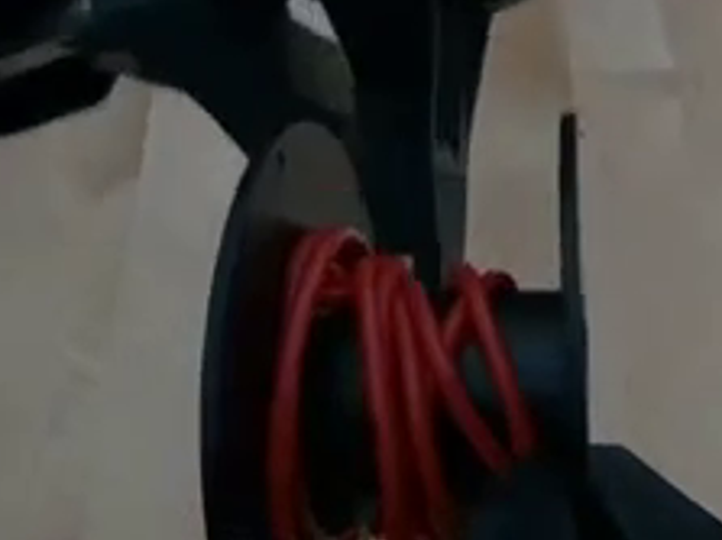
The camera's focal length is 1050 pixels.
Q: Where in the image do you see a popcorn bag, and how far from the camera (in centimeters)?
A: This image doesn't seem to have a popcorn bag in it.
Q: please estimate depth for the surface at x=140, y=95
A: 44.2 centimeters
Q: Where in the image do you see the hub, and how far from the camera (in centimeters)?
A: x=341, y=415, 11.3 centimeters
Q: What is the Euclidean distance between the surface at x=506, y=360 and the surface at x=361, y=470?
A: 2.0 centimeters
